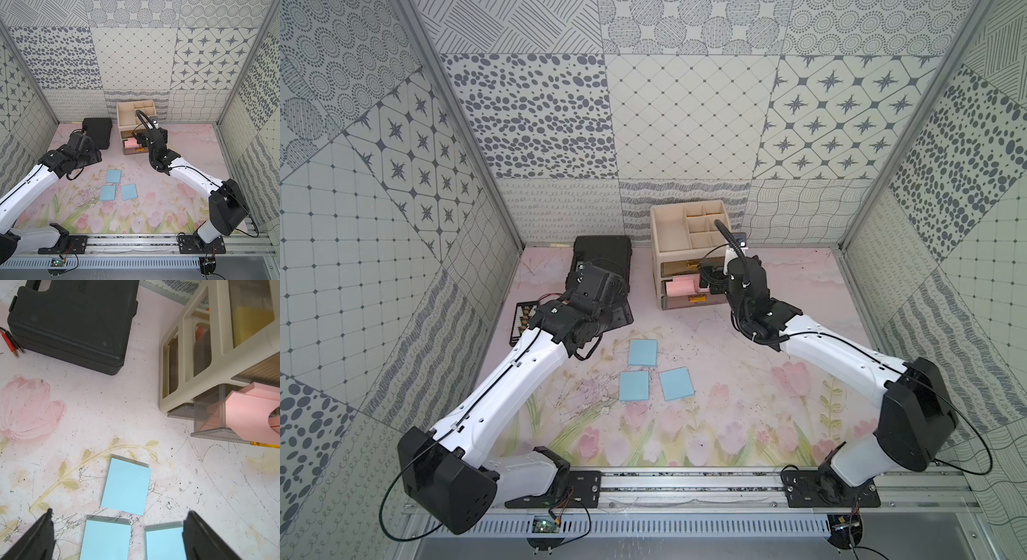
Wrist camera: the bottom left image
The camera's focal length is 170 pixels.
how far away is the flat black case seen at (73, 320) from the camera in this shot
~0.274 m
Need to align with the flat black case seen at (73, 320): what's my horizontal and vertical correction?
left by 0.072 m, up by 0.103 m
